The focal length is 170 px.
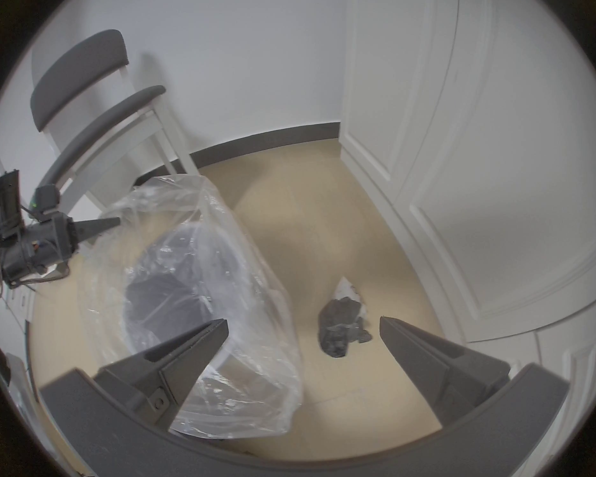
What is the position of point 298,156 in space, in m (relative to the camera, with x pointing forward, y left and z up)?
(0.739, -0.004, 0.391)

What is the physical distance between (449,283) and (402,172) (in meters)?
0.286

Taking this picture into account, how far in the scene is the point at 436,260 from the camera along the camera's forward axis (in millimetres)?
307

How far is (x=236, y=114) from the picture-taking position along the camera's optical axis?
0.605m

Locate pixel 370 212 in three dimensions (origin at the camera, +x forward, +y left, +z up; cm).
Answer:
(53.3, -24.6, 8.8)

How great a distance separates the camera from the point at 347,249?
1.527 feet

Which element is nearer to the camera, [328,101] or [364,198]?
[364,198]

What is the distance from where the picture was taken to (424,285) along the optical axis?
0.371 meters

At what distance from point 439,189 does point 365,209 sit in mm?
286

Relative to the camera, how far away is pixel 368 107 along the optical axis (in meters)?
0.380

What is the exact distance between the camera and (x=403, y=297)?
0.378m

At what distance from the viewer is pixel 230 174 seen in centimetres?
70.2

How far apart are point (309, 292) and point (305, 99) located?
0.801 meters

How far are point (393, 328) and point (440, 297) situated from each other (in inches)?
15.53

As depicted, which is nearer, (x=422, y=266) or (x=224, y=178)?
(x=422, y=266)

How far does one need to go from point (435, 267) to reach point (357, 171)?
44.8cm

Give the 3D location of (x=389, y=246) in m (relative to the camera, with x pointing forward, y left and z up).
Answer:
(0.460, -0.276, -0.025)

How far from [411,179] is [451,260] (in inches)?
8.01

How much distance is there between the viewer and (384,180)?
0.434 metres

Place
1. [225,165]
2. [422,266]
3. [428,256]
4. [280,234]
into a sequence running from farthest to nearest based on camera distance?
[225,165], [280,234], [422,266], [428,256]

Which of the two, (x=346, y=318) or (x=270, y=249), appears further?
(x=270, y=249)

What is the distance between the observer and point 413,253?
40.1 centimetres

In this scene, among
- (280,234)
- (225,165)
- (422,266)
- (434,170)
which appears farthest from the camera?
(225,165)
